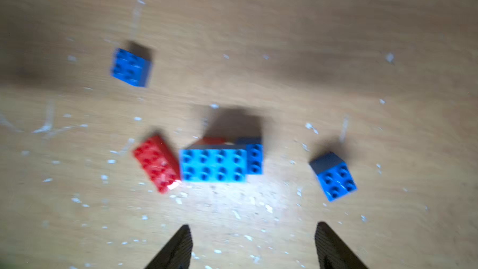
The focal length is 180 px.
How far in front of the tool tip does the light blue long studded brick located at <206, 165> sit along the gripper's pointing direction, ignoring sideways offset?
0.078 m
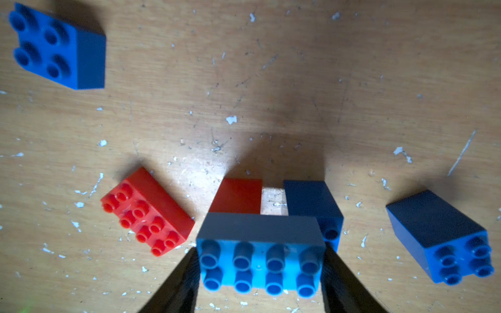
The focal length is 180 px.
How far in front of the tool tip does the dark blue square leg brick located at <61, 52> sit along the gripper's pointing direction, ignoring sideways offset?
0.046 m
